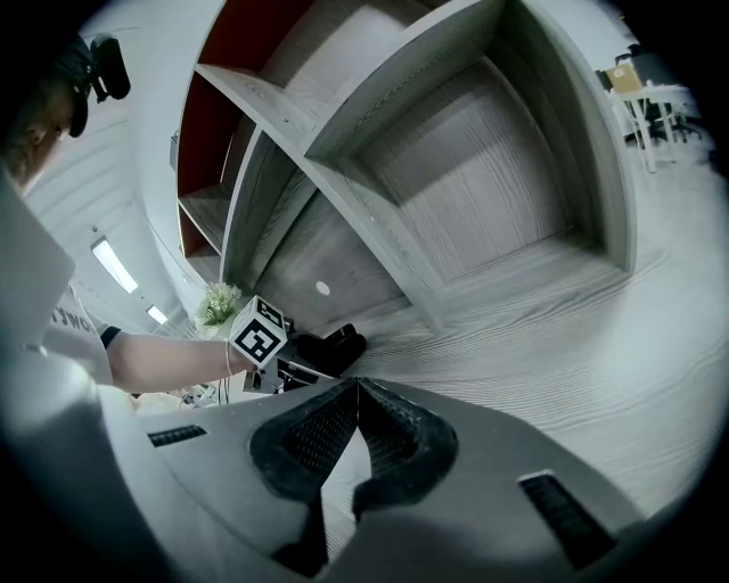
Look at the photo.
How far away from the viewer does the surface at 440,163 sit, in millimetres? The depth is 198 millimetres.
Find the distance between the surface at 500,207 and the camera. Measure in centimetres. It's about 19.7 centimetres away.
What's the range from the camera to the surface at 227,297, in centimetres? Somewhere near 39.9 centimetres.
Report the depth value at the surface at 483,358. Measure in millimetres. Roughly 149 millimetres from the viewpoint.
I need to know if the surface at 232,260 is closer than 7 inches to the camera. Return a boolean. false
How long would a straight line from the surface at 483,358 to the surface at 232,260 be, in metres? Around 0.523 metres, point to point.
